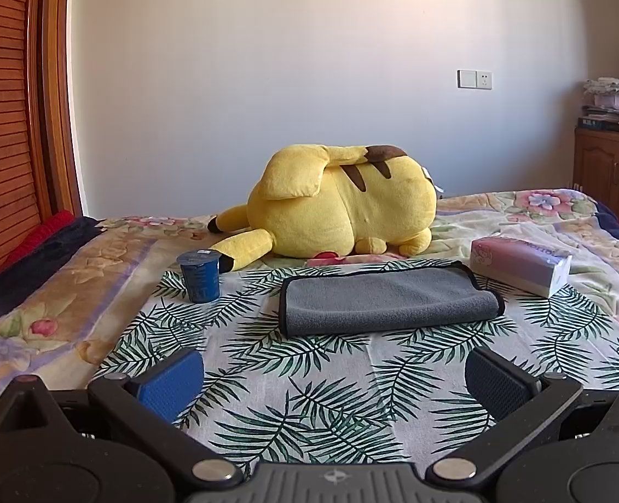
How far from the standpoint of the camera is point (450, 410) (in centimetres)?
33.6

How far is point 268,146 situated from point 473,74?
3.207ft

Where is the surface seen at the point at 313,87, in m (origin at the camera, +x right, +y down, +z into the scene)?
(0.011, -0.695, 1.637)

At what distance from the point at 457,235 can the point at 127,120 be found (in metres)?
1.53

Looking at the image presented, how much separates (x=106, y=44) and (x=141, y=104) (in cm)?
36.7

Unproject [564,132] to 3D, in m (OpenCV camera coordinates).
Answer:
(1.242, -0.596, 1.657)

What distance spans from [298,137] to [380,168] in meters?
1.00

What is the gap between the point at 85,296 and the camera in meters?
0.60

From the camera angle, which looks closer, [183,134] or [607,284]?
[607,284]

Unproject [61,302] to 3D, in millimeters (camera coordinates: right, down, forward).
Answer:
(-402, 81, 567)

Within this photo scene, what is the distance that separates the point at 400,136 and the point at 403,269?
3.931 ft

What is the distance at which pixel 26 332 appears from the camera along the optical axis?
0.47 metres

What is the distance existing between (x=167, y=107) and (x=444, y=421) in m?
1.72

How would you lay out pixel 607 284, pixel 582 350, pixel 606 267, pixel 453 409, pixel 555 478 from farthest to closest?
pixel 606 267 > pixel 607 284 > pixel 582 350 > pixel 453 409 > pixel 555 478

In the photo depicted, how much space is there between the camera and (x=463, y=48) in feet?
5.13

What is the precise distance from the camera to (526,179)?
174.7cm

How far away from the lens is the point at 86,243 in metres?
0.79

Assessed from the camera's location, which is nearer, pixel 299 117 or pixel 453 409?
pixel 453 409

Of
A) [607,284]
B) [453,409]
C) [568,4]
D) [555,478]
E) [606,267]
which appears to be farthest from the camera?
[568,4]

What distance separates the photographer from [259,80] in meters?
1.63

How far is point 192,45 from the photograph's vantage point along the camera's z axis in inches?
61.54

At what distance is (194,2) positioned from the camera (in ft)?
4.91

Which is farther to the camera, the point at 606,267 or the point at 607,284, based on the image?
the point at 606,267
